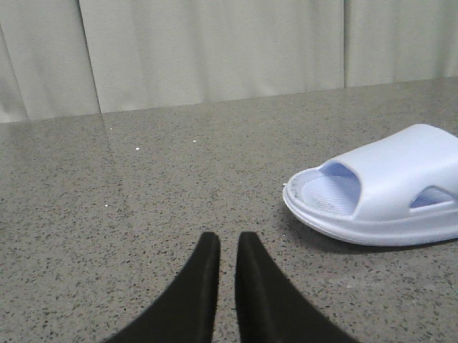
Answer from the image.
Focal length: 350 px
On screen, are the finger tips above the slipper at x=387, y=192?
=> no
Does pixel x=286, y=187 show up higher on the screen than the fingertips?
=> yes
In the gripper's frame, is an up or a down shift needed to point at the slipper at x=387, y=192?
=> down
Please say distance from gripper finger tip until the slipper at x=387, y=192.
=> 15.3 cm
